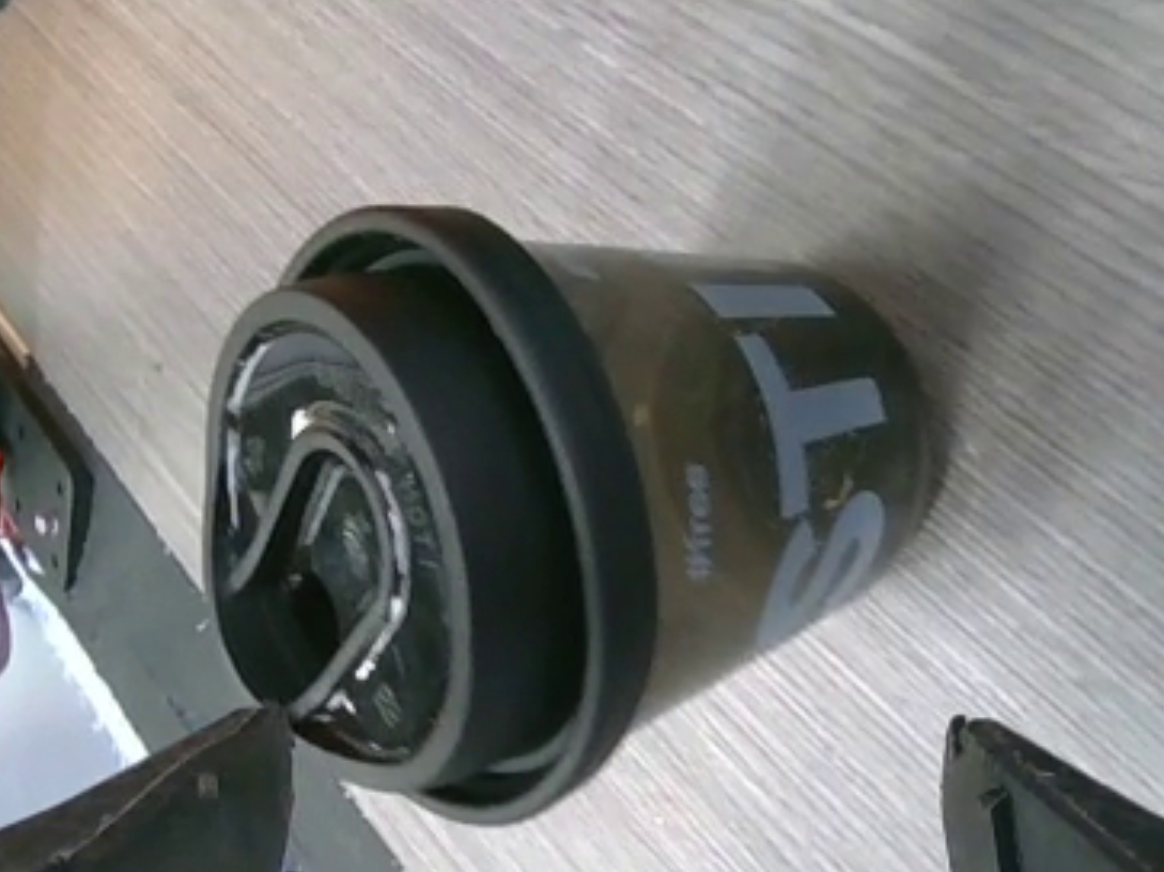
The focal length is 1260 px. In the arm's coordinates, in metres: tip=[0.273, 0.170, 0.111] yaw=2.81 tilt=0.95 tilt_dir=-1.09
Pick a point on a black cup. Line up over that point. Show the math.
Black cup: pixel (530, 488)
Spot straight below the gripper: (651, 726)
Gap right in the picture ≈ -0.011 m
Gap up in the picture ≈ 0.030 m
Picture right, in the arm's axes = (cos(yaw), sin(yaw)) = (cos(2.81), sin(2.81)) = (-0.946, 0.326)
Picture up, in the arm's axes = (-sin(yaw), cos(yaw)) = (-0.326, -0.946)
Move = gap right × picture right + gap up × picture up = -0.011 × (-0.946, 0.326) + 0.030 × (-0.326, -0.946) = (0.001, -0.032) m
Target = tip + move = (0.273, 0.170) + (0.001, -0.032) = (0.274, 0.138) m
Length of the move = √(0.001² + (-0.032)²) = 0.032 m
Lined up already (within 0.02 m)? 0.032 ≥ 0.02, so no
